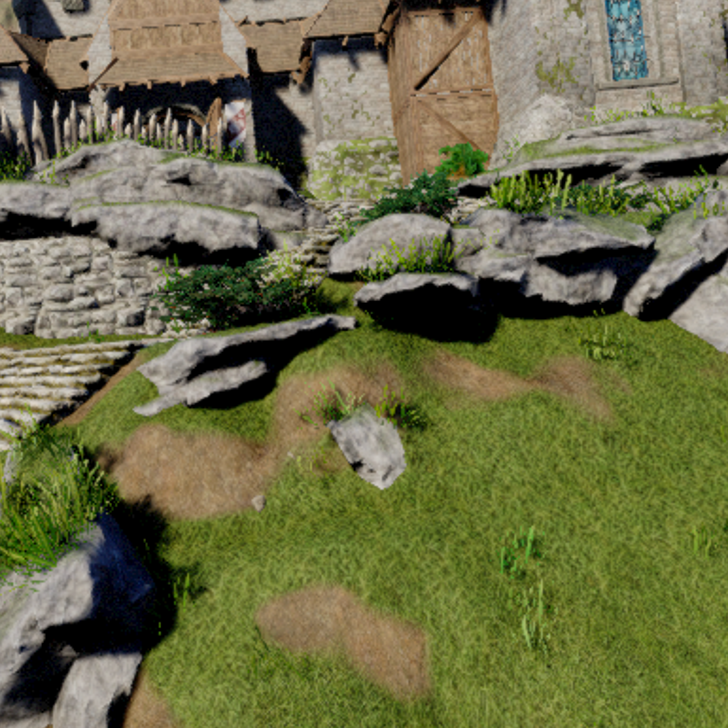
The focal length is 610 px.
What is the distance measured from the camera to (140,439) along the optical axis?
28.8ft

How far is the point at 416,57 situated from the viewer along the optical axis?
2123cm

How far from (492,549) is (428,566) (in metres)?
0.88

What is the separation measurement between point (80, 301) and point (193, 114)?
1234 centimetres

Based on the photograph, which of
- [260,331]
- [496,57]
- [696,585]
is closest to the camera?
[696,585]

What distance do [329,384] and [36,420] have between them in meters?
4.74

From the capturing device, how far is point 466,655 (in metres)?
7.11

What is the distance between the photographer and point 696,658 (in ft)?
23.8

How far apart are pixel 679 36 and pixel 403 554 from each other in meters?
19.4

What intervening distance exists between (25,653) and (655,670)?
6.43m

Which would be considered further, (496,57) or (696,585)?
(496,57)

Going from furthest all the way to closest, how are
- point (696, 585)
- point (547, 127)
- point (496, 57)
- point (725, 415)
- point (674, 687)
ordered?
point (496, 57), point (547, 127), point (725, 415), point (696, 585), point (674, 687)

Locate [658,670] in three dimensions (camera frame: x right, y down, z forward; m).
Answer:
(2.96, 3.12, 7.14)

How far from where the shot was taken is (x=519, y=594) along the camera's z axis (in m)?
7.28

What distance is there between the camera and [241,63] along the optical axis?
904 inches

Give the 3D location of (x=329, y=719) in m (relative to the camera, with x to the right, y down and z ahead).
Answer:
(-0.40, 3.53, 6.45)

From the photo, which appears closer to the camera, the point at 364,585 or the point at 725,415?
the point at 364,585

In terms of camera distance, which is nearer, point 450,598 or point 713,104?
point 450,598

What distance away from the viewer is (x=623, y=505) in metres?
8.64

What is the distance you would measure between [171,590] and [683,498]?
21.7ft

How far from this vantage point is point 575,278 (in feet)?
37.1

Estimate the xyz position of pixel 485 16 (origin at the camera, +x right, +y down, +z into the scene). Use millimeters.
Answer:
(4246, -12522, 21465)

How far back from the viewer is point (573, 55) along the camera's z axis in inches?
743
